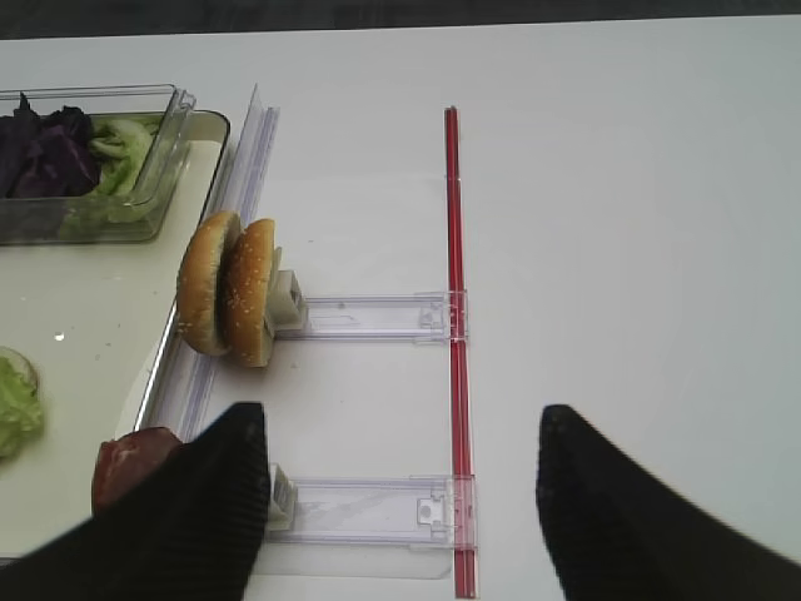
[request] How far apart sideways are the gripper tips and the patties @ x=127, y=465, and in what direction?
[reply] left by 0.135 meters
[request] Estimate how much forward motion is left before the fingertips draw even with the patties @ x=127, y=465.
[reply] 0.150 meters
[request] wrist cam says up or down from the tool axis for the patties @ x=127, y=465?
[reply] down
